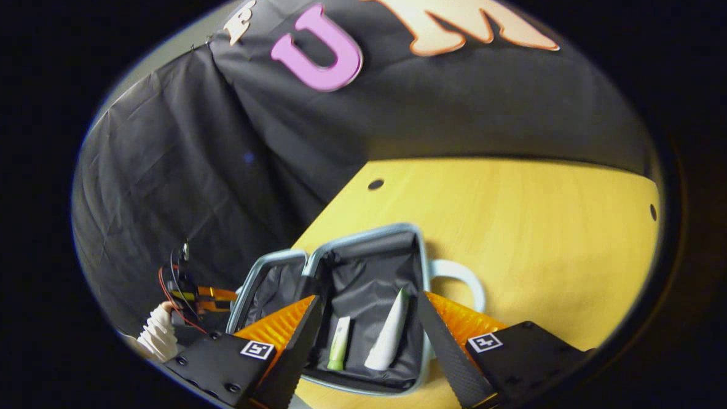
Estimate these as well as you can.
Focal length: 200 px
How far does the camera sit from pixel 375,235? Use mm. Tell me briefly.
The distance from the camera to pixel 375,235 is 343 mm.

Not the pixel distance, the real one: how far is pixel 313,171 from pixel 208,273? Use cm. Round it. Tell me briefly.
Measured in 3D, the distance from pixel 313,171 to pixel 208,273 is 80 cm.

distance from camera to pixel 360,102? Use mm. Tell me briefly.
The distance from the camera to pixel 360,102 is 479 mm.

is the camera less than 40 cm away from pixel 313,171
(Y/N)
N

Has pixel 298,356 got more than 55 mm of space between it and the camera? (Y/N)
Y

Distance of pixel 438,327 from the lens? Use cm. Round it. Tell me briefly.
Looking through the camera, pixel 438,327 is about 9 cm away.

